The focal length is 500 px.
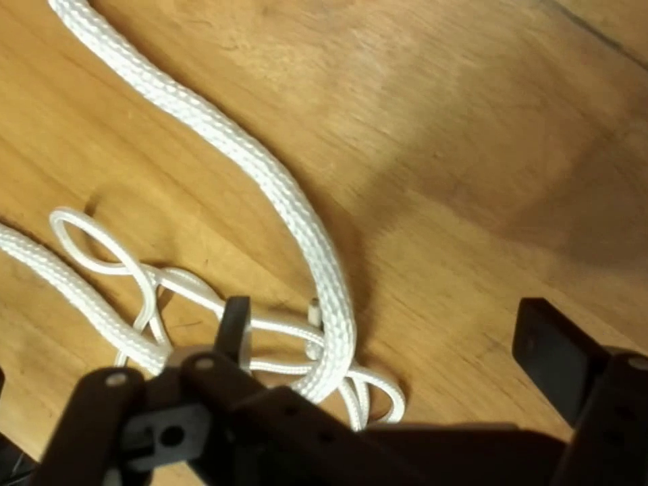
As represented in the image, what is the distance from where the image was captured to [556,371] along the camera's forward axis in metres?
0.141

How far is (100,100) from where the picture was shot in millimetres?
235

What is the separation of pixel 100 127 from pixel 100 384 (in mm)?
177

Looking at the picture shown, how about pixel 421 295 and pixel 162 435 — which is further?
pixel 421 295

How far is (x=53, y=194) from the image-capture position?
0.888ft

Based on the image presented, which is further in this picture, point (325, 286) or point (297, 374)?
point (297, 374)

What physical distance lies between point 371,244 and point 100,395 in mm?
141

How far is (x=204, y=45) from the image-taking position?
8.12 inches

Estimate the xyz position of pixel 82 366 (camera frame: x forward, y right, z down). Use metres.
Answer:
(0.327, -0.164, 0.084)

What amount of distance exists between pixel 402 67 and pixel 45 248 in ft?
0.766

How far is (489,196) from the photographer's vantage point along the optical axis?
195mm

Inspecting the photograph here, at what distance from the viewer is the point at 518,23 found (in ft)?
0.552

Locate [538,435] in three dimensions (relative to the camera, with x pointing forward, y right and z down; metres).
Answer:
(0.097, 0.041, 0.037)

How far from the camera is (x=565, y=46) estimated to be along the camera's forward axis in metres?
0.167

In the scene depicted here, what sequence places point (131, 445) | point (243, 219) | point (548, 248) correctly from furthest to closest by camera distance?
point (243, 219), point (548, 248), point (131, 445)

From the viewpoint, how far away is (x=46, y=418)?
14.57 inches

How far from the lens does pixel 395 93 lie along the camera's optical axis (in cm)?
19.0

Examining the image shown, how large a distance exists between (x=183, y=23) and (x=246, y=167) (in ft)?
0.213

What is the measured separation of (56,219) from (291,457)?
0.217 m

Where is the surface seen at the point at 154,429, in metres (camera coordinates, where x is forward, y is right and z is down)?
(0.108, -0.038, 0.042)

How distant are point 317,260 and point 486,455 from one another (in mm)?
132

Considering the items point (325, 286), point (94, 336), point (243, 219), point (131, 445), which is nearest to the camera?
point (131, 445)
